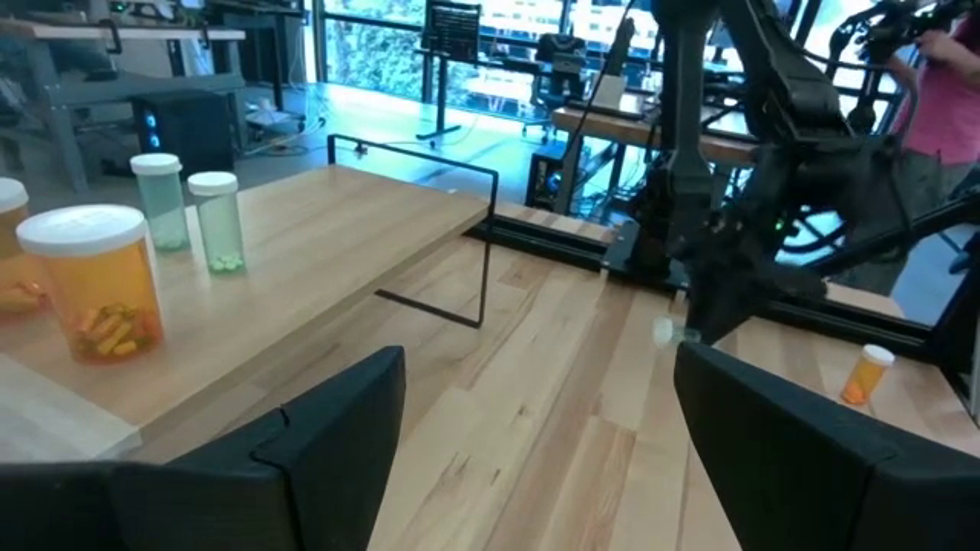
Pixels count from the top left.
1. My fingers need to get to the round white cap at pixel x=89, y=230. Left or right, up or down, forward or back, by how much each in m? Roughly is fine.
left: 0.19, up: 0.00 and forward: 0.11
2. My fingers need to get to the pale teal bottle at pixel x=212, y=185. Left or right, up or down, forward or back, by how much each in m? Roughly is fine.
left: 0.18, up: 0.01 and forward: 0.20
